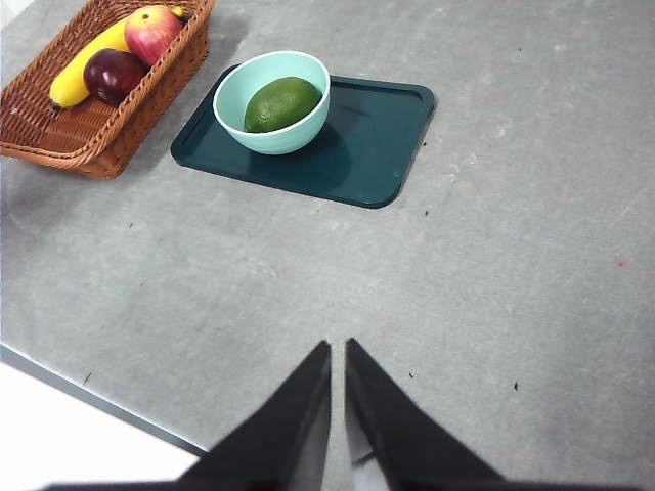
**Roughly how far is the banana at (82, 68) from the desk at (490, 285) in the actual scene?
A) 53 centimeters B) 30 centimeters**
A

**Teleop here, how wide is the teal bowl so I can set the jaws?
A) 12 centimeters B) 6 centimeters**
A

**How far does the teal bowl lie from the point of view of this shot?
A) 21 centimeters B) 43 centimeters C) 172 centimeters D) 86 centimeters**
B

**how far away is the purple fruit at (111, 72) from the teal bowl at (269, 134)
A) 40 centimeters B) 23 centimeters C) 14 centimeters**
B

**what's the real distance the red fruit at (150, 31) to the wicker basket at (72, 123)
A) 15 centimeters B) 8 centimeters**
A

